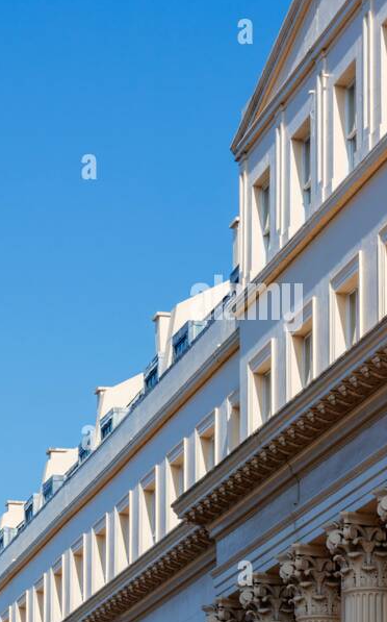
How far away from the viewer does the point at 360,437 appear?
126ft

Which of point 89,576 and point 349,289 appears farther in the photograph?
point 89,576

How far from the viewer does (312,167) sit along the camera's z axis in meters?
43.0

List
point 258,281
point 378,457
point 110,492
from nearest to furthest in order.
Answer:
point 378,457 < point 258,281 < point 110,492

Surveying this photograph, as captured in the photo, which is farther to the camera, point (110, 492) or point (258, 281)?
point (110, 492)

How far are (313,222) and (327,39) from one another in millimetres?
3143

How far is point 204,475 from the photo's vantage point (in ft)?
156

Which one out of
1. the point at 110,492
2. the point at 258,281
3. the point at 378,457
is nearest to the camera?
the point at 378,457

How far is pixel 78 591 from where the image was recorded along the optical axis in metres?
64.2

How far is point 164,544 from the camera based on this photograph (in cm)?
5217

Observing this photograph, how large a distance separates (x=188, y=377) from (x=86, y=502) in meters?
12.2

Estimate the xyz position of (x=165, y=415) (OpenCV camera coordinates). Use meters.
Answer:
(-0.61, 2.31, 54.49)

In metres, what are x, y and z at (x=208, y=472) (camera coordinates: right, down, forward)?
(0.28, 3.04, 46.27)

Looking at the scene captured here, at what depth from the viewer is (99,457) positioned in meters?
62.2

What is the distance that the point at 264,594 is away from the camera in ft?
142

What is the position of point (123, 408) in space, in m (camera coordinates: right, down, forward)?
(-1.86, 2.59, 64.90)

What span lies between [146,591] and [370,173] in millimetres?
18593

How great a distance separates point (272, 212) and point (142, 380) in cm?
2411

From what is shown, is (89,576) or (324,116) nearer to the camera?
(324,116)

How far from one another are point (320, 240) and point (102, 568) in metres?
21.5

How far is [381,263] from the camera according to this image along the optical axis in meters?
38.4

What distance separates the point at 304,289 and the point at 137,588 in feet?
48.2

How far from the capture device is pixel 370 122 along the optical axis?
39.3m
